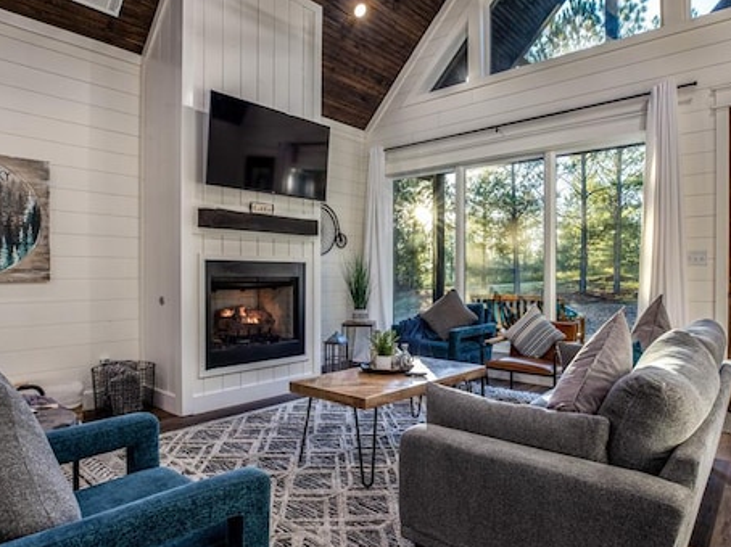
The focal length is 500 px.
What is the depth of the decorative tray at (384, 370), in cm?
326.0
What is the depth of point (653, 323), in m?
3.053
